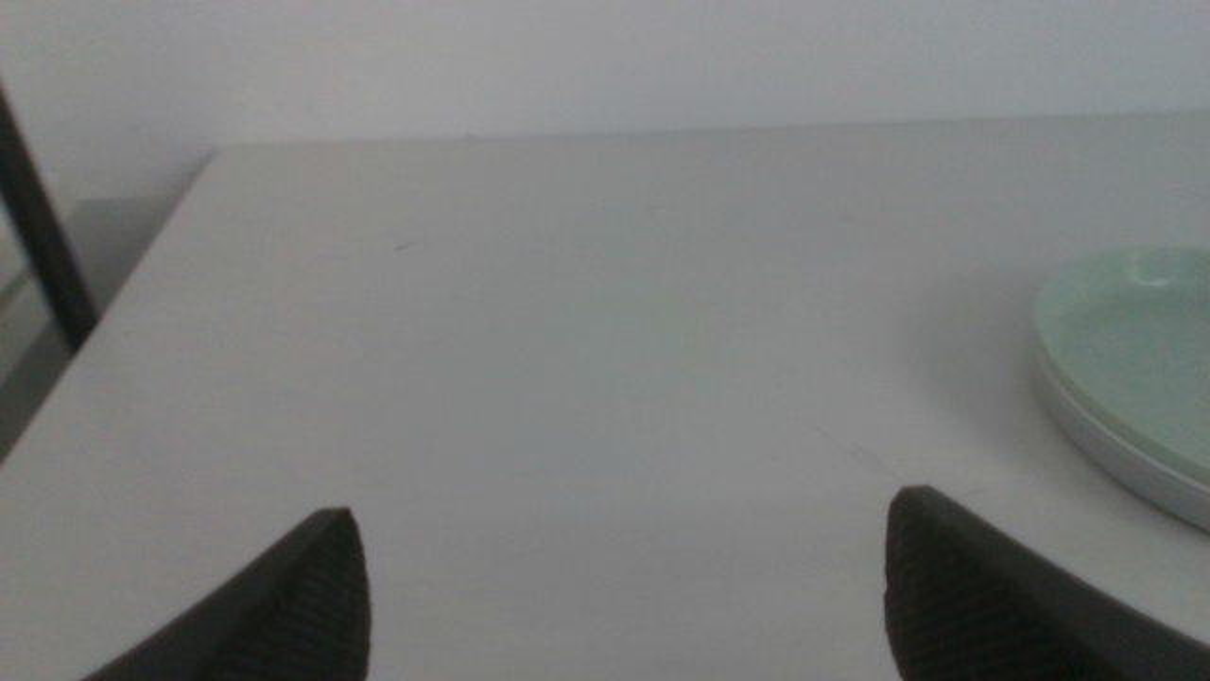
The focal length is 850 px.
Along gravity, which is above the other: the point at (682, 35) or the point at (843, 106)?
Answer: the point at (682, 35)
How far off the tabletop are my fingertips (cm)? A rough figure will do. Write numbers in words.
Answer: fourteen centimetres
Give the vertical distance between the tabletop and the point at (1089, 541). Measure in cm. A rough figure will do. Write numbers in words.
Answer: zero centimetres
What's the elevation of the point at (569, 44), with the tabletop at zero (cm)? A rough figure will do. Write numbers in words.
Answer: seven centimetres
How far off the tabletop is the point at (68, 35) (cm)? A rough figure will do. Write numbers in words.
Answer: eight centimetres
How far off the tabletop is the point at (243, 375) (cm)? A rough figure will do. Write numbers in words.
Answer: zero centimetres
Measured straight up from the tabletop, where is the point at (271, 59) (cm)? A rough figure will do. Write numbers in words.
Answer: six centimetres
